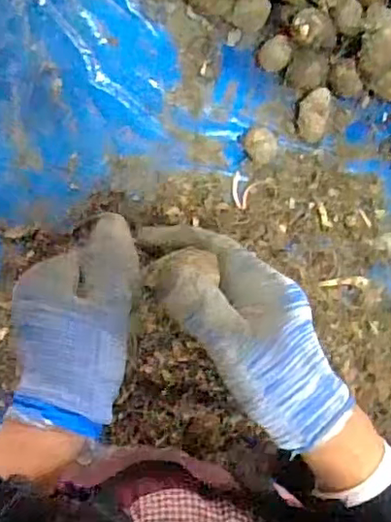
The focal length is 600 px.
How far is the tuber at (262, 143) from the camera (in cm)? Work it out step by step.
Opposite edges: (260, 126), (260, 165)
Actual span ~ 3.9 cm
Span in pixels = 165 - 126 = 39 px
Distance from the camera = focal length * actual span / span in pixels = 600 * 3.9 / 39 = 60.0 cm
